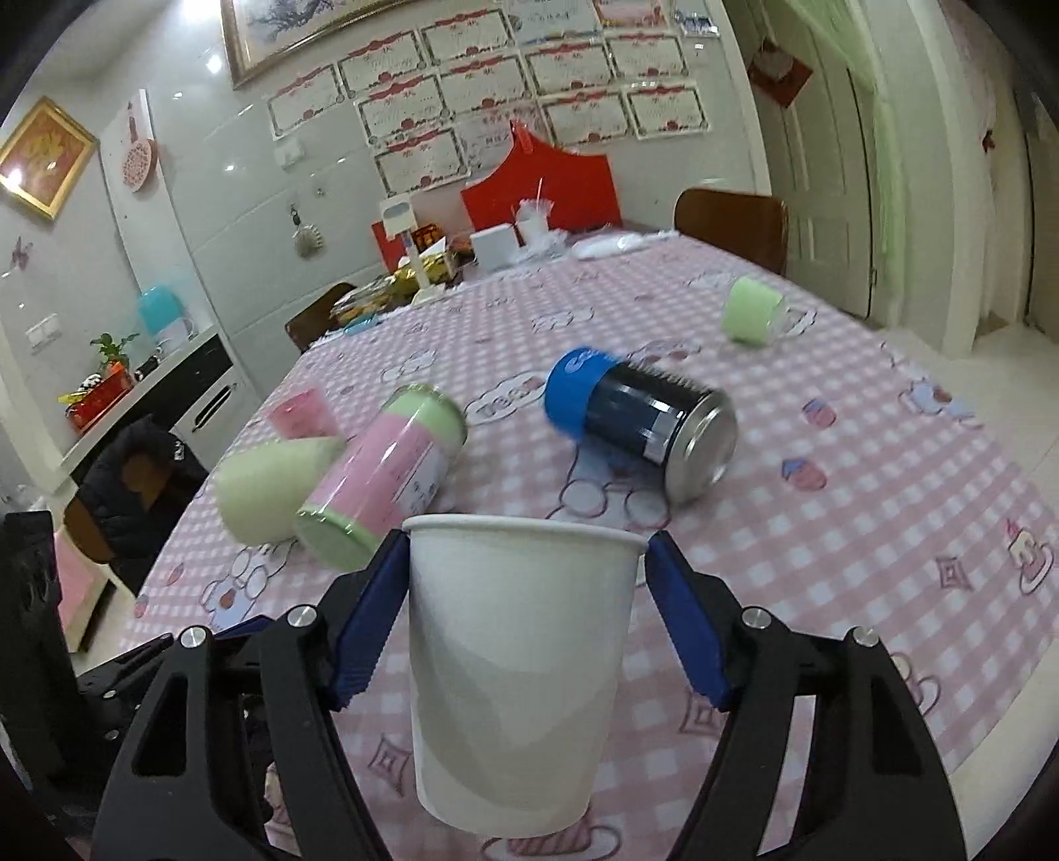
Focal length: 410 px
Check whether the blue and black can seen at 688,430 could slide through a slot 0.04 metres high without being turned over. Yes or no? no
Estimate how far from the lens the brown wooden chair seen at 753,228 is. 0.64 metres.
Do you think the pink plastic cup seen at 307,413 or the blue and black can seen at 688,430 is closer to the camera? Looks like the blue and black can.
